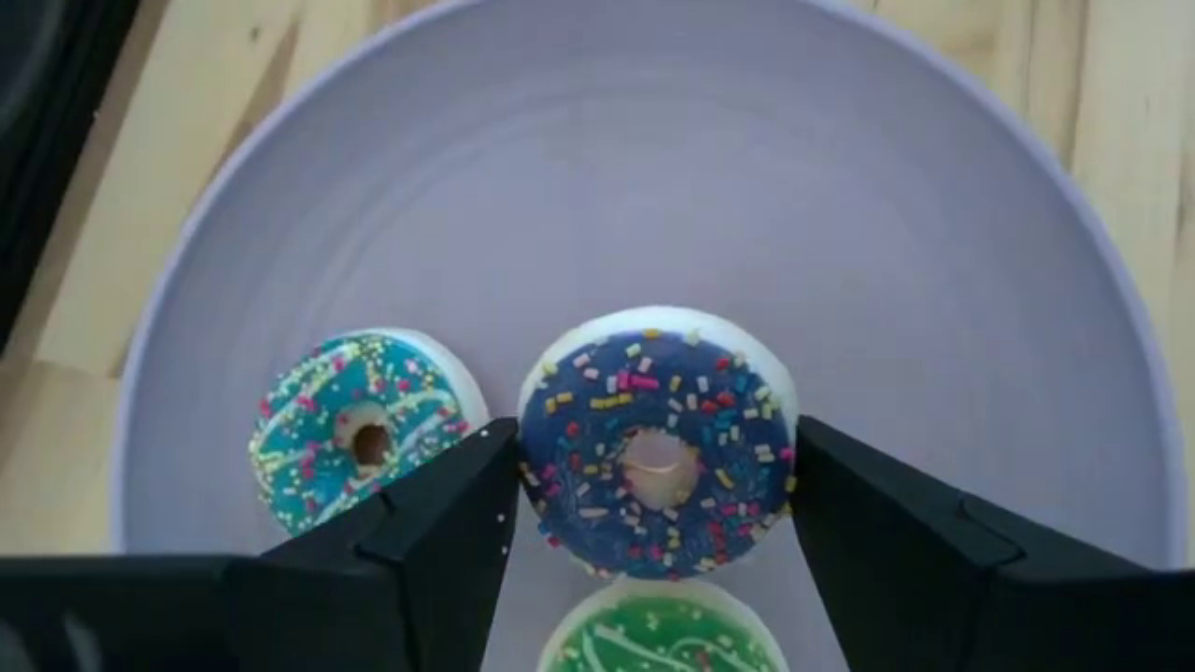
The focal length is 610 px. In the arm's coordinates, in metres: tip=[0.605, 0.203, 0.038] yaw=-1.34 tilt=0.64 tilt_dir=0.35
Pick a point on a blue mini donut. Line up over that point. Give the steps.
Blue mini donut: at (656, 443)
Going straight down, the gripper lands at: (657, 448)
Error right in the picture ≈ 0.000 m
Error up in the picture ≈ -0.001 m
Picture right, in the arm's axes = (cos(yaw), sin(yaw)) = (cos(-1.34), sin(-1.34)) = (0.229, -0.973)
Picture up, in the arm's axes = (-sin(yaw), cos(yaw)) = (0.973, 0.229)
Move = error right × picture right + error up × picture up = 0.000 × (0.229, -0.973) + (-0.001) × (0.973, 0.229) = (-0.001, 0.000) m
New position = tip + move = (0.605, 0.203) + (-0.001, 0.000) = (0.604, 0.203) m
Distance to move = √((-0.001)² + 0.000²) = 0.001 m
Lined up before moving (within 0.02 m)? 0.001 < 0.02, so yes
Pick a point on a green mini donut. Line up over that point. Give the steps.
Green mini donut: at (656, 641)
Going straight down, the gripper lands at: (657, 448)
Error right in the picture ≈ -0.001 m
Error up in the picture ≈ -0.031 m
Picture right, in the arm's axes = (cos(yaw), sin(yaw)) = (cos(-1.34), sin(-1.34)) = (0.229, -0.973)
Picture up, in the arm's axes = (-sin(yaw), cos(yaw)) = (0.973, 0.229)
Move = error right × picture right + error up × picture up = -0.001 × (0.229, -0.973) + (-0.031) × (0.973, 0.229) = (-0.030, -0.006) m
New position = tip + move = (0.605, 0.203) + (-0.030, -0.006) = (0.575, 0.197) m
Distance to move = √((-0.030)² + (-0.006)²) = 0.031 m
Lined up before moving (within 0.02 m)? 0.031 ≥ 0.02, so no
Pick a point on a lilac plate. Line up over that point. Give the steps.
Lilac plate: at (934, 243)
Going straight down, the gripper lands at: (657, 448)
Error right in the picture ≈ 0.049 m
Error up in the picture ≈ 0.034 m
Picture right, in the arm's axes = (cos(yaw), sin(yaw)) = (cos(-1.34), sin(-1.34)) = (0.229, -0.973)
Picture up, in the arm's axes = (-sin(yaw), cos(yaw)) = (0.973, 0.229)
Move = error right × picture right + error up × picture up = 0.049 × (0.229, -0.973) + 0.034 × (0.973, 0.229) = (0.044, -0.040) m
New position = tip + move = (0.605, 0.203) + (0.044, -0.040) = (0.649, 0.163) m
Distance to move = √(0.044² + (-0.040)²) = 0.059 m
Lined up before moving (within 0.02 m)? 0.059 ≥ 0.02, so no
